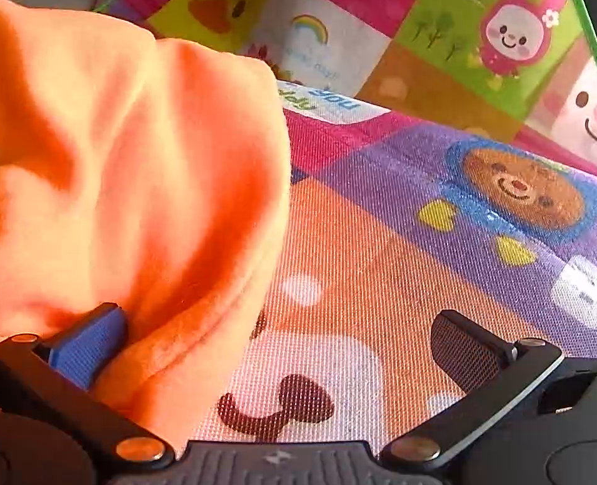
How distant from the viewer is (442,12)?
483 mm

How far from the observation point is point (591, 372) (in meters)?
0.078

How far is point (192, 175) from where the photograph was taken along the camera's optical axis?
15.7 cm

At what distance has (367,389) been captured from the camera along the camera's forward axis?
6.55 inches

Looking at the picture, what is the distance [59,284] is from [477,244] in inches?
7.50

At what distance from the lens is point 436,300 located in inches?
7.94

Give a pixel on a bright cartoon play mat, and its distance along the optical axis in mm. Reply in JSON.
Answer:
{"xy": [491, 230], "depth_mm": 231}

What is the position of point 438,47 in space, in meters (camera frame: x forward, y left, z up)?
(0.510, -0.172, 0.232)

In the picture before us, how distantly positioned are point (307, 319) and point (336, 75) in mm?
449

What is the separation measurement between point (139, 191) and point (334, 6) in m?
0.470

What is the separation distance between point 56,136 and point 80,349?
82mm

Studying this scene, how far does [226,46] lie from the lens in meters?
0.634

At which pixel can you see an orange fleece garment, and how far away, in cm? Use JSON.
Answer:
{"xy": [72, 180], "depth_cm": 14.1}

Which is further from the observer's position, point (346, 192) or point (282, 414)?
point (346, 192)

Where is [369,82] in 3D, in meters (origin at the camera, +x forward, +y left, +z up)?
(0.558, -0.090, 0.200)

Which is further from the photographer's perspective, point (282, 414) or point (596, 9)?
point (596, 9)

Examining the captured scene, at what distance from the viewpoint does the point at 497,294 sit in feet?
0.672

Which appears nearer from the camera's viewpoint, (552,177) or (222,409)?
(222,409)

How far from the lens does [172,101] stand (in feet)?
0.549
